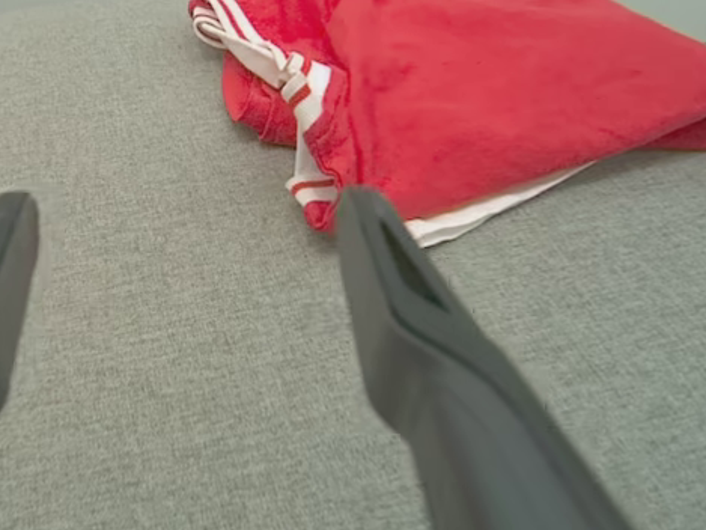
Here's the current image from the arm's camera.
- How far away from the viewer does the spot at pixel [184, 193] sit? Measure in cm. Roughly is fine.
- Estimated at 28cm.
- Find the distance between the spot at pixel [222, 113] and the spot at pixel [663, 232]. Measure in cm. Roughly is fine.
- It comes to 17cm.
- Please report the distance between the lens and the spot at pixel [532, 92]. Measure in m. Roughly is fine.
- I'd estimate 0.30m.
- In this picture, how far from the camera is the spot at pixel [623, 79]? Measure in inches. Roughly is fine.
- 12in, roughly.
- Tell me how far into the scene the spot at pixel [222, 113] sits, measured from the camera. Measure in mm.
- Looks like 319mm.
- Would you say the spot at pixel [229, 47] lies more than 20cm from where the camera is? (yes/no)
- yes
